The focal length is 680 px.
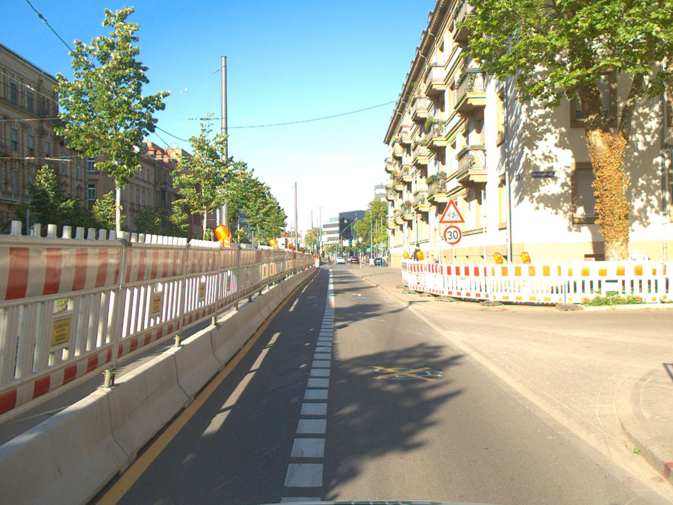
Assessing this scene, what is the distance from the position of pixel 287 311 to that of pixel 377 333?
5.26 meters

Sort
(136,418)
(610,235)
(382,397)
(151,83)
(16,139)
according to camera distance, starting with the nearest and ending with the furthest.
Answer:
(136,418) → (382,397) → (151,83) → (610,235) → (16,139)

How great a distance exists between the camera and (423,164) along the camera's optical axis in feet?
157

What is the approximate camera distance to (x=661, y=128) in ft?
76.7

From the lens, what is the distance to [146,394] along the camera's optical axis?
573 cm

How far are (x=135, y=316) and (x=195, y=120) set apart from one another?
25639 mm

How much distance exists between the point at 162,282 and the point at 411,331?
8251mm

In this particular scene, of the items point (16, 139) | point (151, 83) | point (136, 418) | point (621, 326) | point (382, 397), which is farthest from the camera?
point (16, 139)

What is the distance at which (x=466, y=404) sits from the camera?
23.2ft

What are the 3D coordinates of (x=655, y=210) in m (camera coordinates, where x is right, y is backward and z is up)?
(11.10, -23.34, 1.38)

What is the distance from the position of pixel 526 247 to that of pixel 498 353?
13638 mm

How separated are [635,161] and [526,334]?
13.8 metres

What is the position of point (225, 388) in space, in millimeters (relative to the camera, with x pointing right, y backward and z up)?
(-1299, -7968, -1511)

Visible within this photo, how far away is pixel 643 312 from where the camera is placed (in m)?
15.1

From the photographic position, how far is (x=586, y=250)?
23365mm

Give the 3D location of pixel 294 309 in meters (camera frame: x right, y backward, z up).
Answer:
(-1.16, -18.78, -1.50)

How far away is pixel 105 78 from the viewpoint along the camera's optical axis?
14.7m

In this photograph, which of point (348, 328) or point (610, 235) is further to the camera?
point (610, 235)

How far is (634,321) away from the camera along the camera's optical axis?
13440 mm

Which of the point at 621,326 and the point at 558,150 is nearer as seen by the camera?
the point at 621,326

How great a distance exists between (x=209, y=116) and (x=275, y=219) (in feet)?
96.0

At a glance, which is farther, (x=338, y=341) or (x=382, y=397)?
(x=338, y=341)

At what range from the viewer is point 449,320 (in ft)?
50.4
